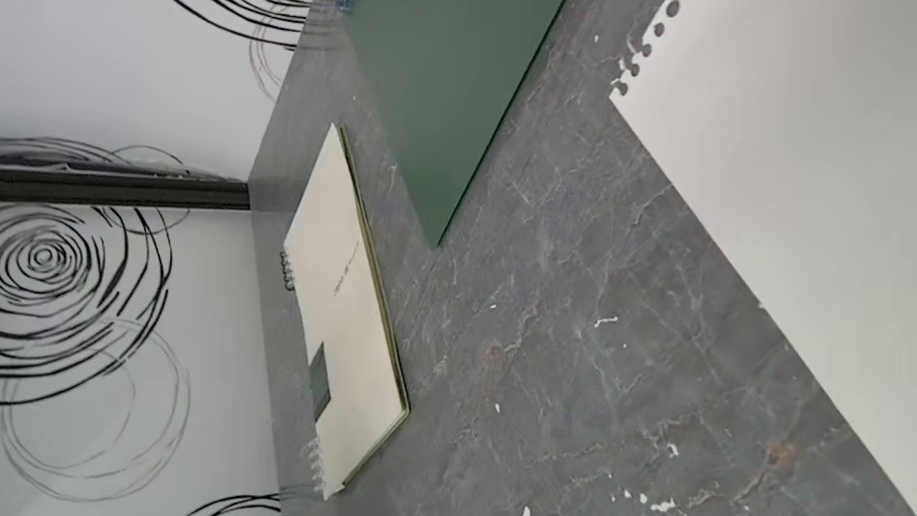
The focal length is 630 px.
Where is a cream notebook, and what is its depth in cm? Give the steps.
Location: (358, 392)
Endpoints: (320, 151), (364, 461)
Size in pixels = sqrt((364 - 320)^2 + (461 - 151)^2) = 313 px
Actual size ≈ 27.0 cm
Distance = focal length * actual size / size in pixels = 630 * 27.0 / 313 = 54.3 cm
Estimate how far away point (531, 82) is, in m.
0.340
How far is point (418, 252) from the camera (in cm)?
44.7
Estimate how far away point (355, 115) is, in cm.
55.9
